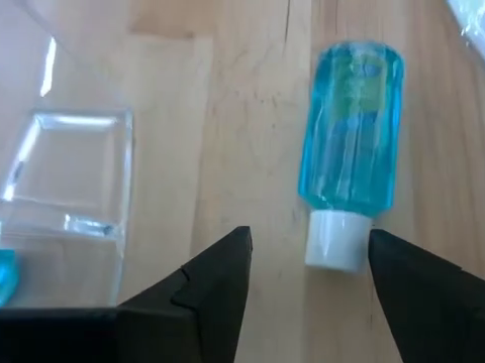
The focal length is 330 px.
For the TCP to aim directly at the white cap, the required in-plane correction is 1 centimeter to the right and 0 centimeters up.
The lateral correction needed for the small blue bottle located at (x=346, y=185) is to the right.
